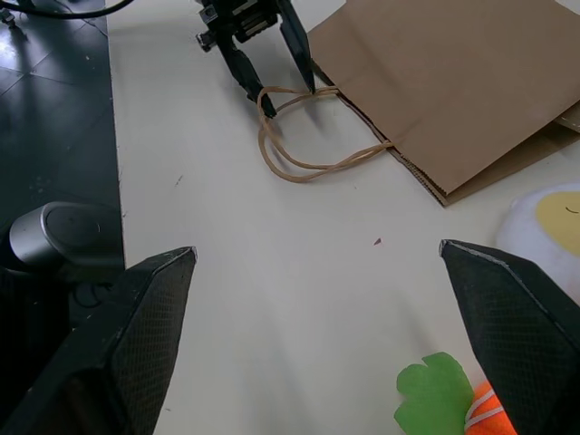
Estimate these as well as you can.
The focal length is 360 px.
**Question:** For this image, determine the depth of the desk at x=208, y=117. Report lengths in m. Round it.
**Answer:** Maybe 0.29 meters.

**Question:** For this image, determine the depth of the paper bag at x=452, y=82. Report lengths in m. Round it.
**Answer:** Maybe 0.26 meters.

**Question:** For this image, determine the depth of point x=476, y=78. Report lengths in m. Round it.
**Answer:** Maybe 0.25 meters.

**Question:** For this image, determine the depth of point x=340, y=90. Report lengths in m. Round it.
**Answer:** Maybe 0.30 meters.

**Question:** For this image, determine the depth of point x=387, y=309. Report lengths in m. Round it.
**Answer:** Maybe 0.20 meters.

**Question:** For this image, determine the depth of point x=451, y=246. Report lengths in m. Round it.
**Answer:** Maybe 0.10 meters.

